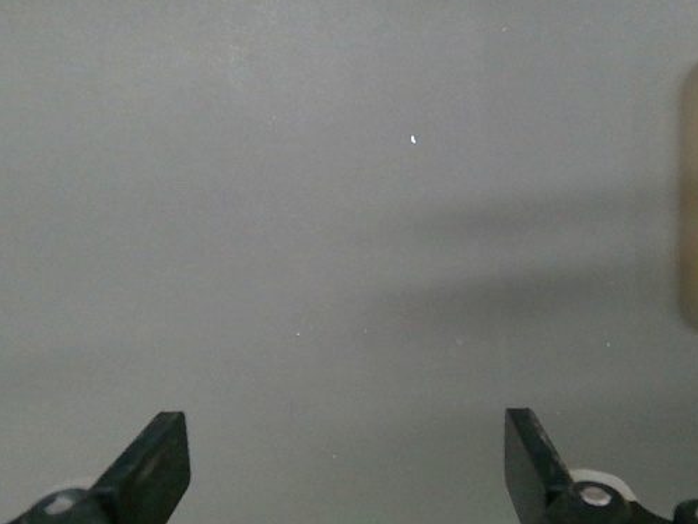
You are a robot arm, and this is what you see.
Looking through the camera, the point at (158,141) is about 50.2 centimetres away.
Of the point at (472,52) and the point at (634,375), the one sitting further away is the point at (634,375).
Measured from the camera, the point at (304,352) is 55.2 centimetres away.
From where the picture was taken, the point at (677,250) is about 49.3 centimetres away.
From where the picture was taken, the point at (448,168) is about 48.9 centimetres away.
